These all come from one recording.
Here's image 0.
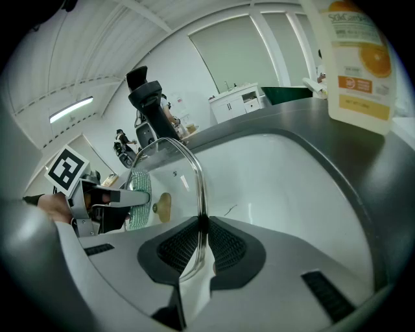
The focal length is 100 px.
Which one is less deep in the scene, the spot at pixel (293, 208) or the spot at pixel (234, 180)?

spot at pixel (293, 208)

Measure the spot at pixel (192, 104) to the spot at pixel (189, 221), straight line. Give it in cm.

256.4

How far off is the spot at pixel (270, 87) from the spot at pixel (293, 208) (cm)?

216.5

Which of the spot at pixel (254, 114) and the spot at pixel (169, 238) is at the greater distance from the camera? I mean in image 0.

spot at pixel (254, 114)

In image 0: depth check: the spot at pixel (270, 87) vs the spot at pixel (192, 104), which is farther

spot at pixel (192, 104)

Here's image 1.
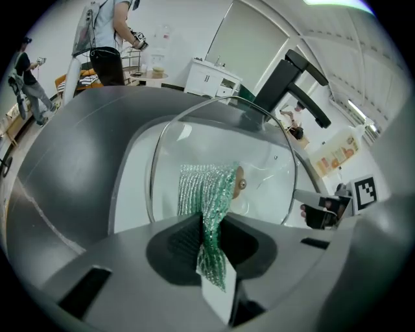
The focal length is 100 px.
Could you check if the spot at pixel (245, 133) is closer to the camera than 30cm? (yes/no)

yes

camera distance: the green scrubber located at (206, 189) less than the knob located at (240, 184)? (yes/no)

yes

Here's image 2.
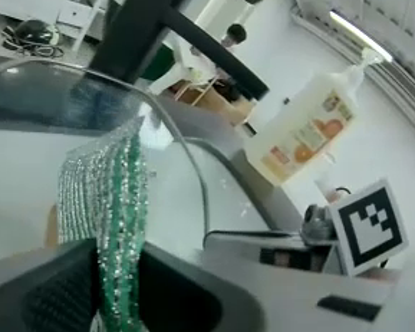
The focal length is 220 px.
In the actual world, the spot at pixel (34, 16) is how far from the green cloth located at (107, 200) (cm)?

215.3

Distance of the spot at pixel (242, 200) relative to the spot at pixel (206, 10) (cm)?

357.5

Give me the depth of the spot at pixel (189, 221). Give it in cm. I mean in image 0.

9.3

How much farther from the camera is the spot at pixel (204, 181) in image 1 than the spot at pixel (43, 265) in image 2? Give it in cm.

3.5

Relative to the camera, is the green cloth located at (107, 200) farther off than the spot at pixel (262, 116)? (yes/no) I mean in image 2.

no

